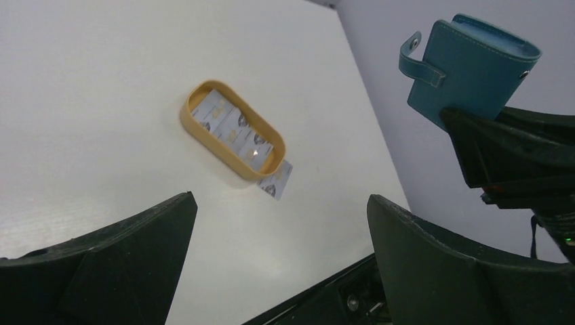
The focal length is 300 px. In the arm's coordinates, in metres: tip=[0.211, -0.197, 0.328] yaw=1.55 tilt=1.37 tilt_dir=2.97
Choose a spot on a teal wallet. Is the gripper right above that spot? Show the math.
Teal wallet: at (476, 64)
Going straight down, the gripper lands at: (144, 259)
Offset right in the picture ≈ 0.143 m
Offset up in the picture ≈ 0.125 m
Picture right, in the arm's axes = (cos(yaw), sin(yaw)) = (cos(1.55), sin(1.55)) = (0.021, 1.000)
Picture up, in the arm's axes = (-sin(yaw), cos(yaw)) = (-1.000, 0.021)
Move = offset right × picture right + offset up × picture up = 0.143 × (0.021, 1.000) + 0.125 × (-1.000, 0.021) = (-0.122, 0.146) m
Goal = tip + move = (0.211, -0.197) + (-0.122, 0.146) = (0.089, -0.051) m
Length of the move = √((-0.122)² + 0.146²) = 0.190 m
Lined up (within 0.02 m)? 0.190 ≥ 0.02, so no
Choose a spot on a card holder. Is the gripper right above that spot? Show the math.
Card holder: at (194, 128)
Going straight down, the gripper lands at: (144, 259)
Offset right in the picture ≈ 0.030 m
Offset up in the picture ≈ 0.200 m
Picture right, in the arm's axes = (cos(yaw), sin(yaw)) = (cos(1.55), sin(1.55)) = (0.021, 1.000)
Picture up, in the arm's axes = (-sin(yaw), cos(yaw)) = (-1.000, 0.021)
Move = offset right × picture right + offset up × picture up = 0.030 × (0.021, 1.000) + 0.200 × (-1.000, 0.021) = (-0.199, 0.034) m
Goal = tip + move = (0.211, -0.197) + (-0.199, 0.034) = (0.012, -0.163) m
Length of the move = √((-0.199)² + 0.034²) = 0.202 m
Lined up (within 0.02 m)? 0.202 ≥ 0.02, so no
